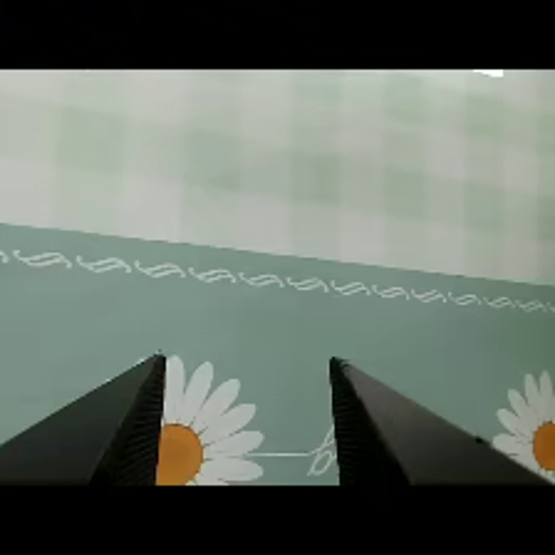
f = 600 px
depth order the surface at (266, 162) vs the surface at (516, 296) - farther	the surface at (516, 296)
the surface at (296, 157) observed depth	43 centimeters
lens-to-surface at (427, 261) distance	46 centimeters
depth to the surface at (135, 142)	38 centimeters
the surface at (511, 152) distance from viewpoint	52 centimeters
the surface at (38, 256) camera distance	35 centimeters
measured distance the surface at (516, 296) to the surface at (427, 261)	9 centimeters
